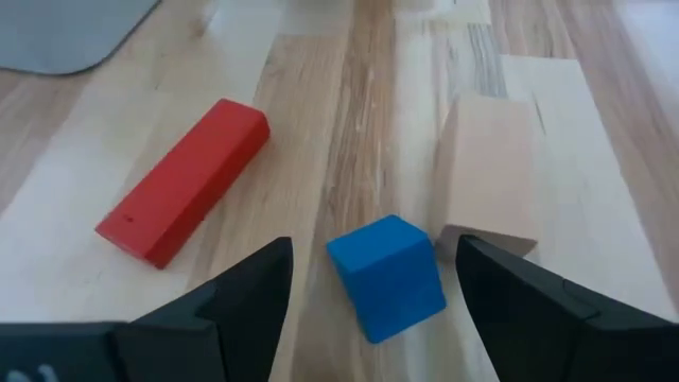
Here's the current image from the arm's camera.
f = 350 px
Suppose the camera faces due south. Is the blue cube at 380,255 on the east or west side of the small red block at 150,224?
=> West.
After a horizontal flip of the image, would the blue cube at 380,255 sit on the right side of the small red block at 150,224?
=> No.
